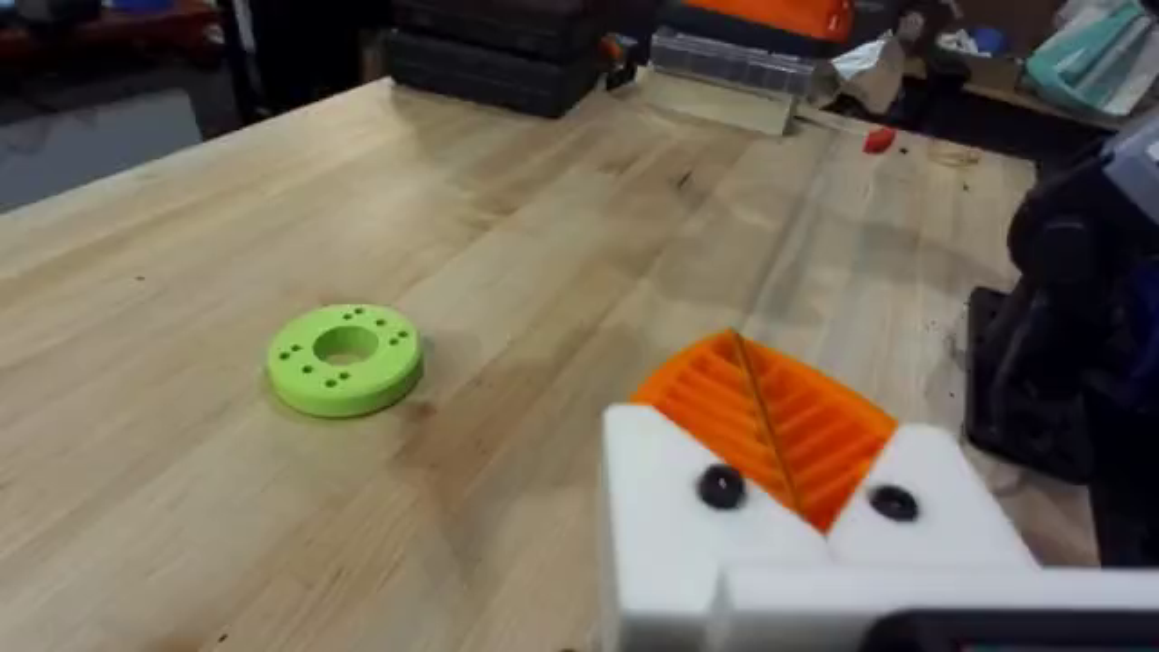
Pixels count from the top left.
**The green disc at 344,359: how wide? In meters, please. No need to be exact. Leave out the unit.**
0.09

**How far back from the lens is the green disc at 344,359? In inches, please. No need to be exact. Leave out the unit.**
16

